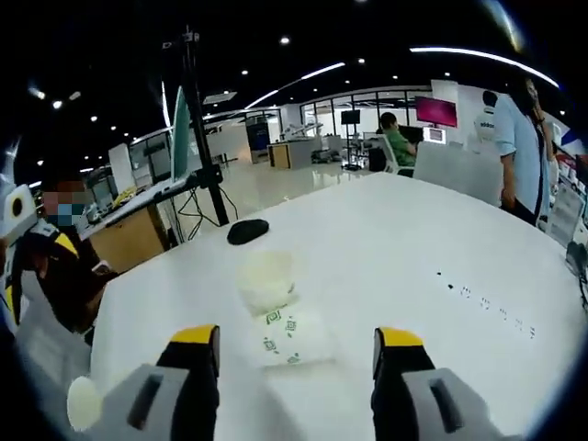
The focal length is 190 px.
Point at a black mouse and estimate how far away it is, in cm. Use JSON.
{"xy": [243, 231], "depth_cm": 42.5}
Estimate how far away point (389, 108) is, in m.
3.653
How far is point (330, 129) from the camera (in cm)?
490.0
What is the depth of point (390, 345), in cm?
7.8
